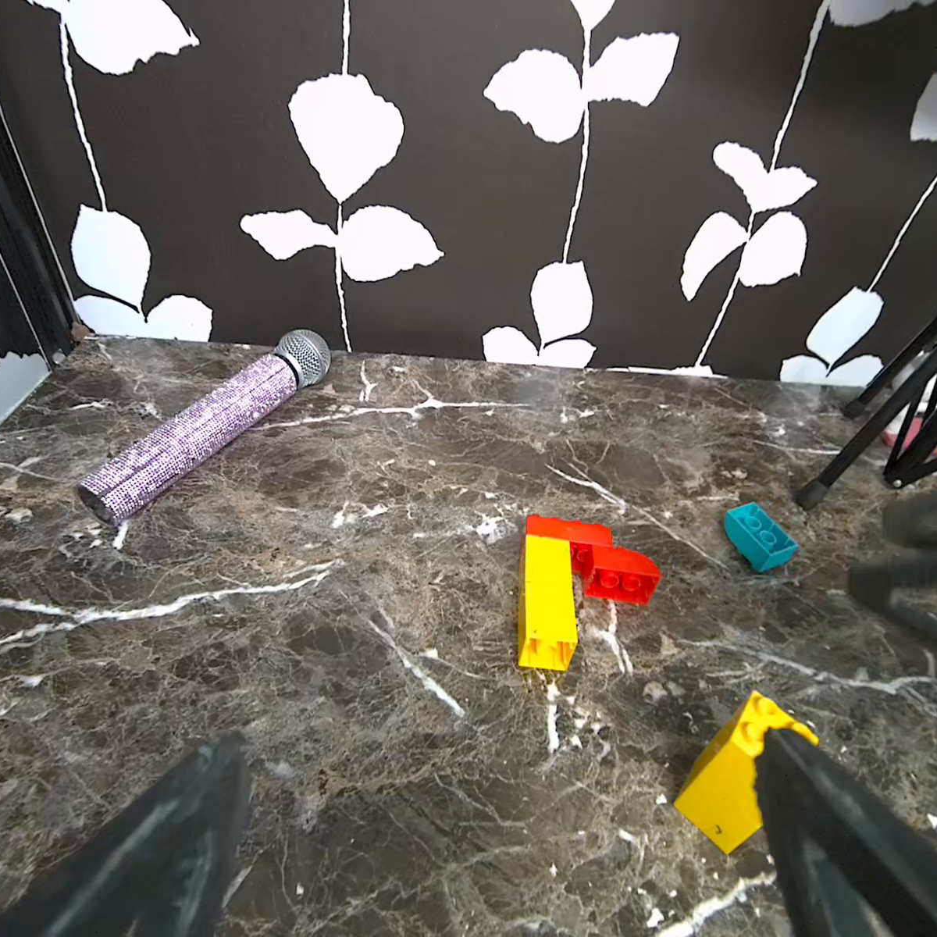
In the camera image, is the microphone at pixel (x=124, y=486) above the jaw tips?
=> yes
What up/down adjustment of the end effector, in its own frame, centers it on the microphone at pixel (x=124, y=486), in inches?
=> down by 3.6 inches
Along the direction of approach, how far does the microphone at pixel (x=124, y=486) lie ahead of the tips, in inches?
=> about 9.8 inches
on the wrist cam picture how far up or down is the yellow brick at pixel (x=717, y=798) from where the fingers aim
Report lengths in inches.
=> down by 6.7 inches
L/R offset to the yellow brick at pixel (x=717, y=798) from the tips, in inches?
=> right by 4.4 inches
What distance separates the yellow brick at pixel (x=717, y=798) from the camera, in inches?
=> about 10.2 inches
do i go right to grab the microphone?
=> no
